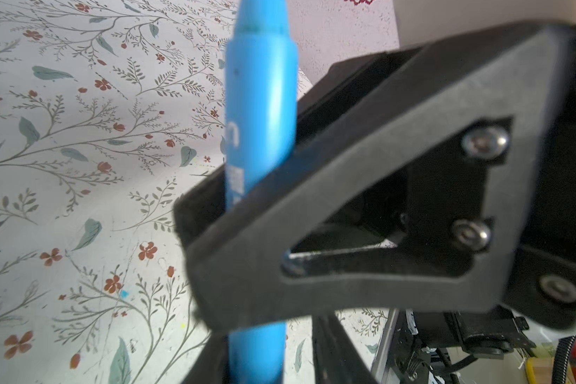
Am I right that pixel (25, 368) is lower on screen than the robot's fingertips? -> yes
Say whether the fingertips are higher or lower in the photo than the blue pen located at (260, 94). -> lower
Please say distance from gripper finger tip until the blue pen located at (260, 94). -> ~8.2 centimetres
